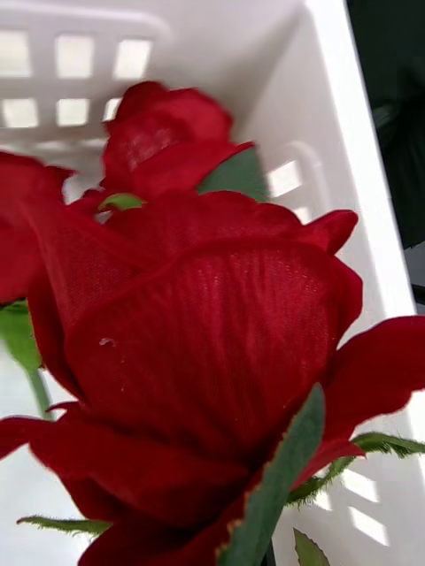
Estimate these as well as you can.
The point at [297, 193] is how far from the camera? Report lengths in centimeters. 18.3 cm
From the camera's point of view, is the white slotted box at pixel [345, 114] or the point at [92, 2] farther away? the white slotted box at pixel [345, 114]
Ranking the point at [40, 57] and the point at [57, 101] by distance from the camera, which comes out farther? the point at [57, 101]
